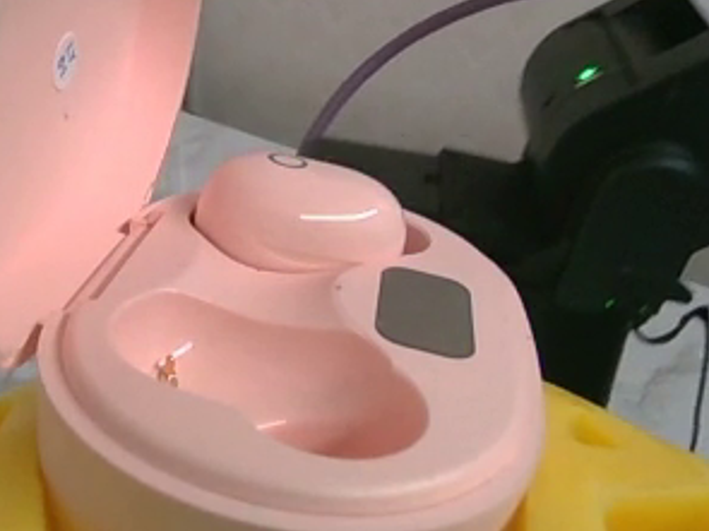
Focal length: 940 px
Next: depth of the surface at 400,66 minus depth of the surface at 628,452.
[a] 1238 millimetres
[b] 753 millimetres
b
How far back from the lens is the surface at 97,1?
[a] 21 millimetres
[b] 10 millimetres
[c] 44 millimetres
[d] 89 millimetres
d
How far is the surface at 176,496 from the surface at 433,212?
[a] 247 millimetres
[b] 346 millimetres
a
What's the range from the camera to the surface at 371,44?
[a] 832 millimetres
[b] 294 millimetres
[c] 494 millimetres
a
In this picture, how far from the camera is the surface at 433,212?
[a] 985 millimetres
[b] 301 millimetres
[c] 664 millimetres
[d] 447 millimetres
b
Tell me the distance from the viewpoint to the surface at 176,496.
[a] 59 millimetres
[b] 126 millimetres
a
